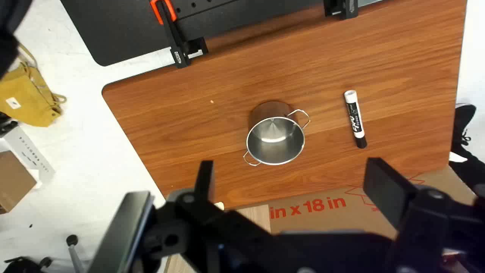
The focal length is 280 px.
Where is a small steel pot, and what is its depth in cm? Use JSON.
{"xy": [275, 147], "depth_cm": 53.2}
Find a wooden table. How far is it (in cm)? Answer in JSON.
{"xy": [181, 113], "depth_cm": 52.7}
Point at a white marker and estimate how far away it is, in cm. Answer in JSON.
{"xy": [354, 115], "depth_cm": 49.8}
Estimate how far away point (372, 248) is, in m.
0.088
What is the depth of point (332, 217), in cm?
56.2
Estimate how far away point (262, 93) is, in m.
0.498
